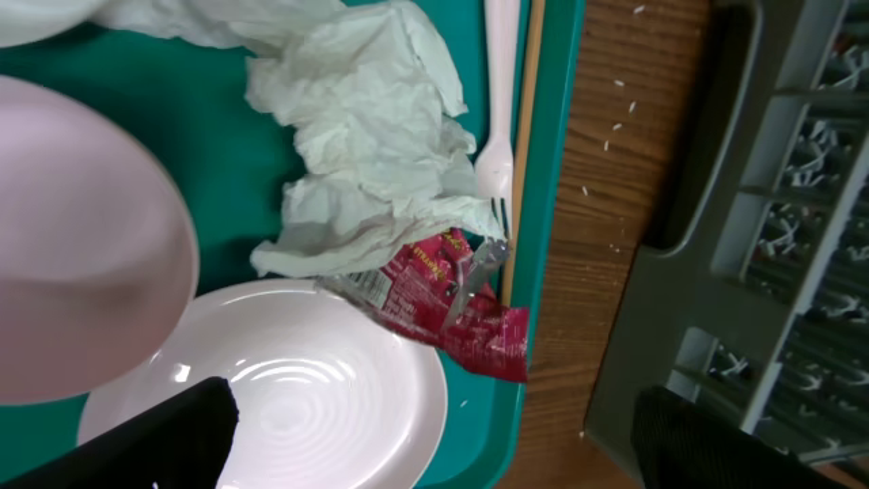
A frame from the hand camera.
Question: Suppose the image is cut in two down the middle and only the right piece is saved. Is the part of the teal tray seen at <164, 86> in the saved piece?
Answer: no

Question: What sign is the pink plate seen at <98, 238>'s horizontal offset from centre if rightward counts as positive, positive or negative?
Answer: negative

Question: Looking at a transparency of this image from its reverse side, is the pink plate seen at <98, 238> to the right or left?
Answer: right

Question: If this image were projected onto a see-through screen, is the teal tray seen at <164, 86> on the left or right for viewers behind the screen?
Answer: right

